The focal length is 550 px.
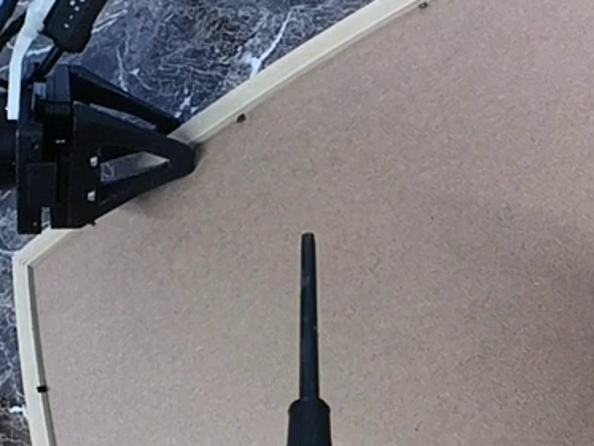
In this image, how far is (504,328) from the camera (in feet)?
0.68

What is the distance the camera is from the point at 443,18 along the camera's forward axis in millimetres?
277

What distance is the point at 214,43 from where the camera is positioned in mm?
386

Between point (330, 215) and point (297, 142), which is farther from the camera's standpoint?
point (297, 142)

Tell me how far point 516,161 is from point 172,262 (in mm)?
188

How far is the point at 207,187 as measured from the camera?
307mm

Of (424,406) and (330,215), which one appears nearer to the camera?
(424,406)

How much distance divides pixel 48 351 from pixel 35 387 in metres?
0.03

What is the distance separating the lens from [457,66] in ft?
0.86

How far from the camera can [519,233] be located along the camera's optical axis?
8.58 inches

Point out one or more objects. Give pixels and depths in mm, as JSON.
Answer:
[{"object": "red-handled screwdriver", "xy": [306, 381], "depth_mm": 117}]

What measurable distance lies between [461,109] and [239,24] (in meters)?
0.20

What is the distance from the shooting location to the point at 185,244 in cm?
30.0

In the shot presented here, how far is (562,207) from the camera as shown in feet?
0.70

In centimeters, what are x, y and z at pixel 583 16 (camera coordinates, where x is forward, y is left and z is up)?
(23.9, -14.5, 10.6)

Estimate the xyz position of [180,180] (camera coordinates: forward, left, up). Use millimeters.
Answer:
(319, 69, 25)

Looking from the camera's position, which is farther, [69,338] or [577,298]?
[69,338]

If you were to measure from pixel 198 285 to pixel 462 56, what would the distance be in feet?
0.60
